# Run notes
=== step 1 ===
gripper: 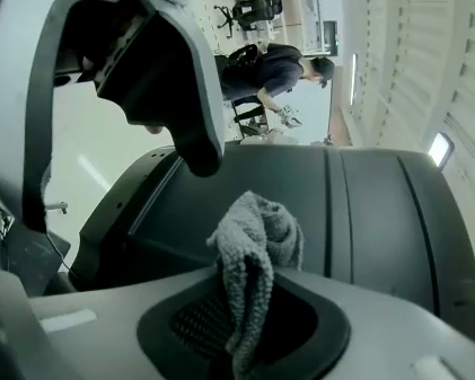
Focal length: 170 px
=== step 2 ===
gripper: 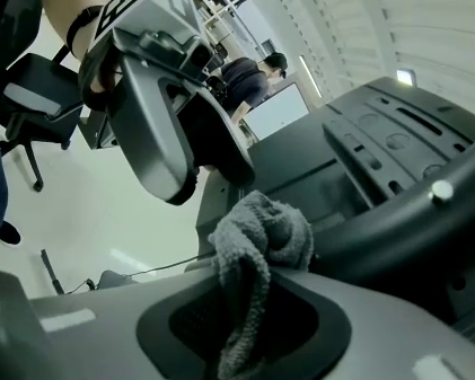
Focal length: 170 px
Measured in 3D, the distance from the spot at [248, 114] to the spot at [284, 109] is 54 cm.
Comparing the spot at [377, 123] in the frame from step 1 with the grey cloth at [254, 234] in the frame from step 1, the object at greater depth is the spot at [377, 123] in the frame from step 1.
